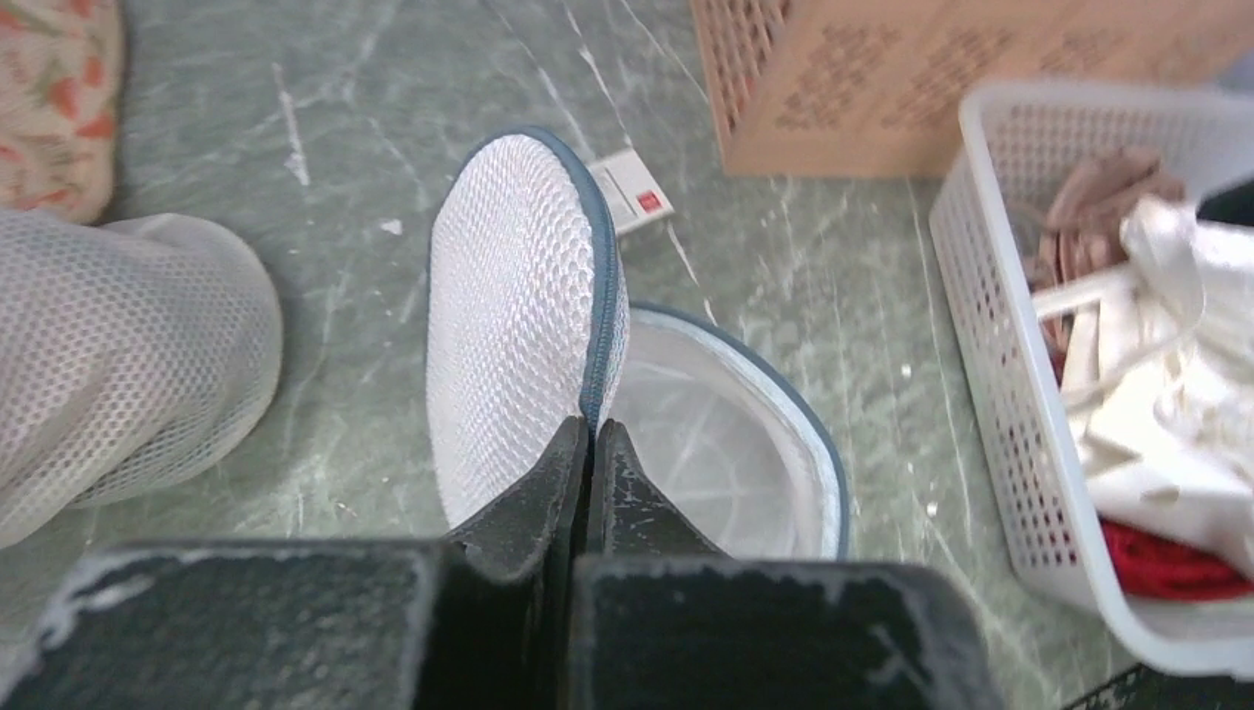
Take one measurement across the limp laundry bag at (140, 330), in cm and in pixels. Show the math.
True size ~ 15.0 cm
Endpoints: (140, 219), (140, 493)
Size in the image = 493 - 219 = 274 px
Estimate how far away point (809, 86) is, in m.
0.396
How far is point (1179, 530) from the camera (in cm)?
35.8
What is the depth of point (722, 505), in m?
0.391
